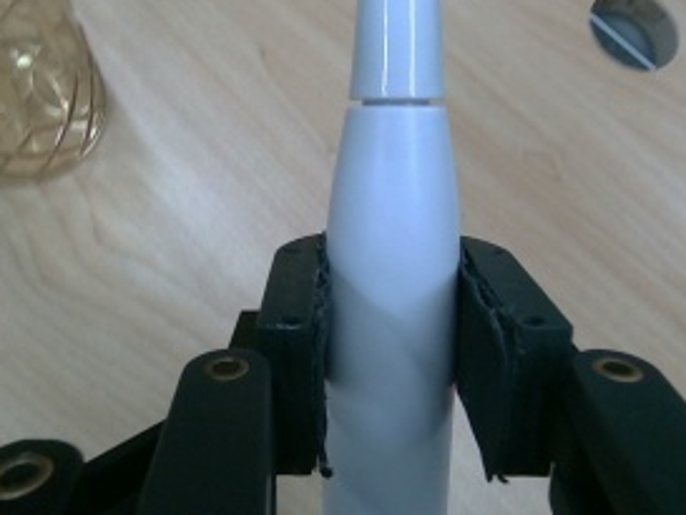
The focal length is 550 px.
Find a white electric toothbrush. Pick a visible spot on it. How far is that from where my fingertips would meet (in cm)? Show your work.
Where the fingertips would meet: at (384, 277), depth ≈ 11.2 cm
White electric toothbrush: at (395, 209), depth ≈ 8.1 cm
Forward = object depth - fingertip depth = 8.1 - 11.2 = -3.1 cm
Right of the fingertips ≈ -0.1 cm
Down from the fingertips ≈ -1.2 cm
Straight-line distance = √(forward² + right² + down²) = √((-3.1)² + (-0.1)² + (-1.2)²) = 3.3 cm
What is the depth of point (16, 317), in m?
0.20
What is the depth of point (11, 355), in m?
0.20
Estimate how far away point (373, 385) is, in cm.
8.6
